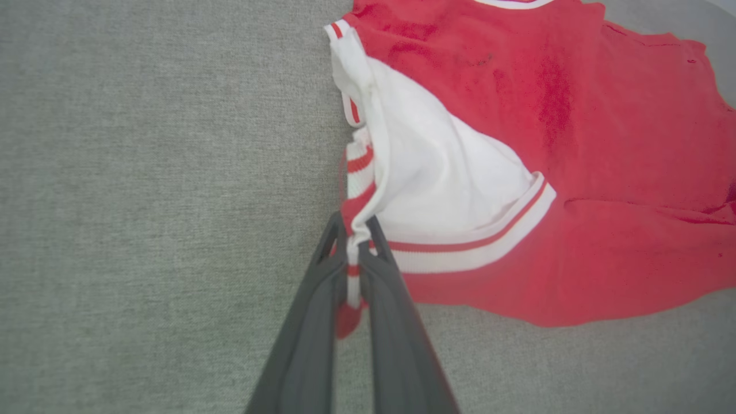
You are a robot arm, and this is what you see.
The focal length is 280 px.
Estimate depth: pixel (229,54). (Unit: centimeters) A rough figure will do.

17 cm

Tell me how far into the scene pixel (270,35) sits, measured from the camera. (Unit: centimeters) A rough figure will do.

17 cm

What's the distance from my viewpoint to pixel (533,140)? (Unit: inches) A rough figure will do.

8 in

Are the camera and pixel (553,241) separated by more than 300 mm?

no

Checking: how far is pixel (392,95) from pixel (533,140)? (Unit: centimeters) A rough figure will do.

13 cm

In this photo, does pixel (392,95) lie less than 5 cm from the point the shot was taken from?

no

